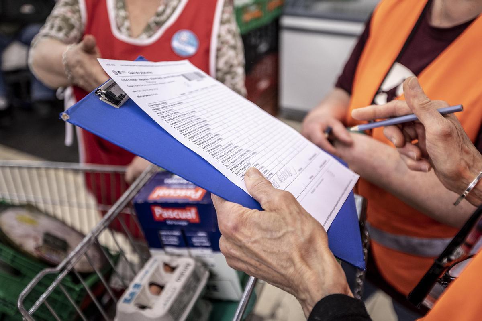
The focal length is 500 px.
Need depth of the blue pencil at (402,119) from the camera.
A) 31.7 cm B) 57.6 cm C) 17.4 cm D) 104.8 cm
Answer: B
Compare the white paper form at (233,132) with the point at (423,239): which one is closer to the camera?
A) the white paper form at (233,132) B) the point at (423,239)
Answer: A
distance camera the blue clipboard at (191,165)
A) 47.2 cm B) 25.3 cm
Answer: A
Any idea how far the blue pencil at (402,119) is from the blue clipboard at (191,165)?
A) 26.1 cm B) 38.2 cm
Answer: A
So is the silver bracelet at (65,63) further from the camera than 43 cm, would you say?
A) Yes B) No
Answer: A
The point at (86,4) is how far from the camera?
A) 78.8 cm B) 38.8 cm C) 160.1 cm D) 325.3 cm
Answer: A
